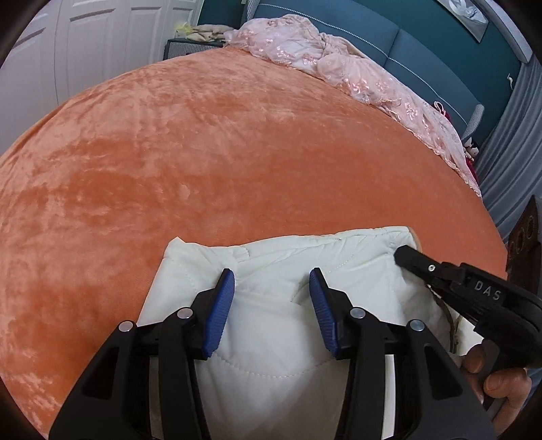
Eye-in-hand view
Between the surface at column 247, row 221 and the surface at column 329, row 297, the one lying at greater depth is the surface at column 247, row 221.
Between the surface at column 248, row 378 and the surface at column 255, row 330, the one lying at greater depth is the surface at column 255, row 330.
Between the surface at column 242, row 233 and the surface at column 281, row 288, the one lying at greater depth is the surface at column 242, row 233.
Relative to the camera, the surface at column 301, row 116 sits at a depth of 33.7 cm.
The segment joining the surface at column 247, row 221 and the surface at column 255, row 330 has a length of 8.2 cm.
